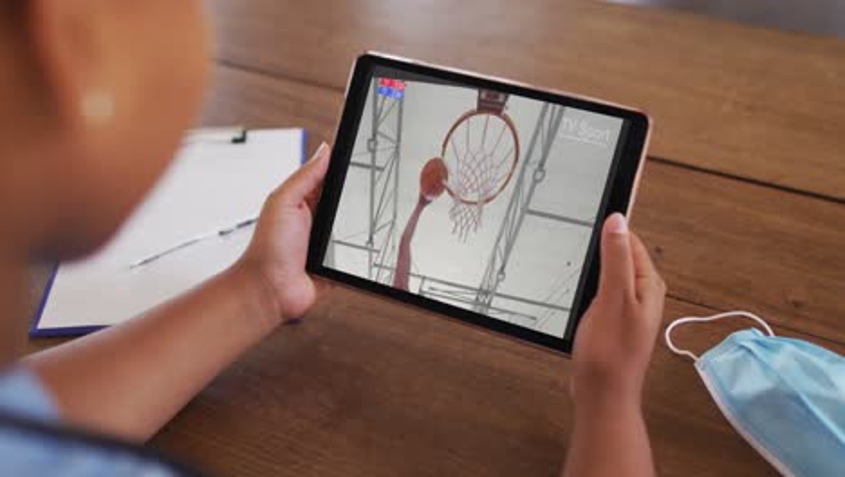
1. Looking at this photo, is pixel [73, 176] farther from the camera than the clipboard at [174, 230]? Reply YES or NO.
NO
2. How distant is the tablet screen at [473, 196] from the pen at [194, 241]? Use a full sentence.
Going straight from the pen at [194, 241] to the tablet screen at [473, 196] covers 28.0 centimeters.
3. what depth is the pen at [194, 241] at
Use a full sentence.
The pen at [194, 241] has a depth from the camera of 110.4 centimeters.
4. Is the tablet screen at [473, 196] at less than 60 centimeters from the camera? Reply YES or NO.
NO
